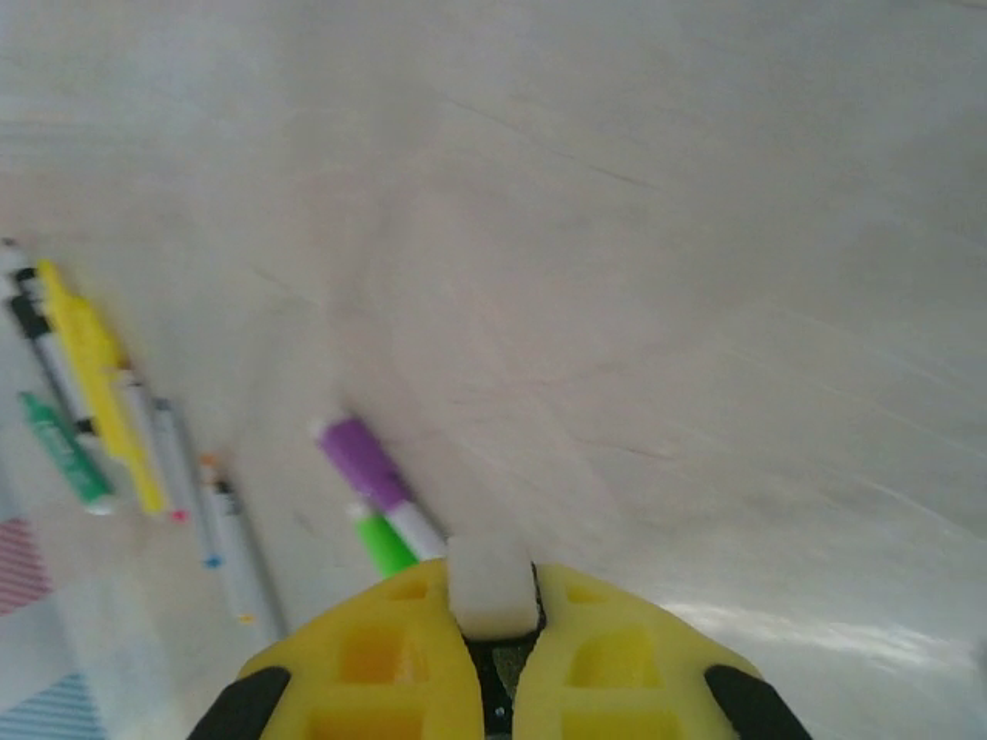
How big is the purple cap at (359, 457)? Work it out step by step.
Actual span ≈ 3.4 cm
Edges: (334, 424), (396, 505)
Span in the image = sqrt((396 - 334)^2 + (505 - 424)^2) = 102 px
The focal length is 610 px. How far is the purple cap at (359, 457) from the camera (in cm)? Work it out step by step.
Depth = focal length * actual span / span in the image = 610 * 3.4 / 102 = 20.3 cm
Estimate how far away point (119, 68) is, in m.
0.244
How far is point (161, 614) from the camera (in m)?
0.394
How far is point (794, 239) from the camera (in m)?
0.112
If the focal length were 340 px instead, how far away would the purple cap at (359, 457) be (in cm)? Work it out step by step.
Depth = focal length * actual span / span in the image = 340 * 3.4 / 102 = 11.3 cm
